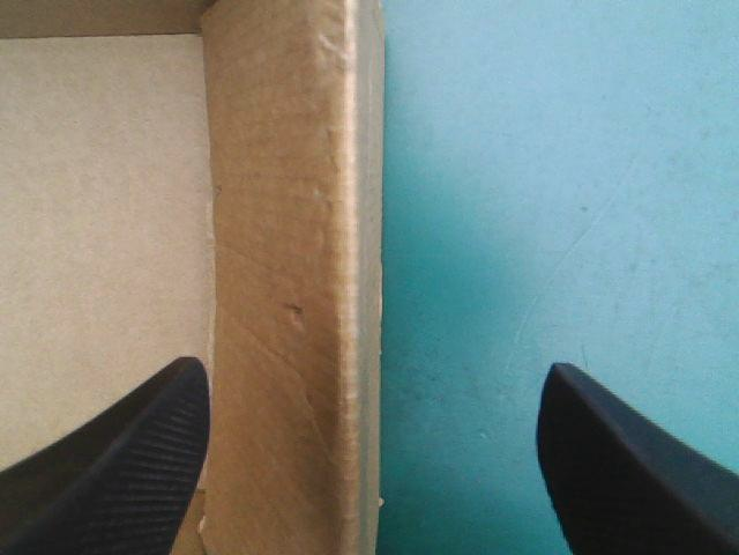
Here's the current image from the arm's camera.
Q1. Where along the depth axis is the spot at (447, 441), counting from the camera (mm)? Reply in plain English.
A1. In this image, the depth of the spot at (447, 441) is roughly 222 mm.

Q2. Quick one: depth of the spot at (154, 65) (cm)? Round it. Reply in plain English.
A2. From the lens, the spot at (154, 65) is about 21 cm away.

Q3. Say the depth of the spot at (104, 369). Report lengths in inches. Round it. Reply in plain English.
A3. The camera sees the spot at (104, 369) at a depth of 9 in.

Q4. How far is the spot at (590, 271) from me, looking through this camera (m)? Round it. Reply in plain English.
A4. Looking through the camera, the spot at (590, 271) is about 0.21 m away.

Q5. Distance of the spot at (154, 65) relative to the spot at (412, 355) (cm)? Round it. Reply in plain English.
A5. The distance separating the spot at (412, 355) and the spot at (154, 65) is roughly 15 cm.

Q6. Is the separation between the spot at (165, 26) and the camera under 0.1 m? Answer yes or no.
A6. no

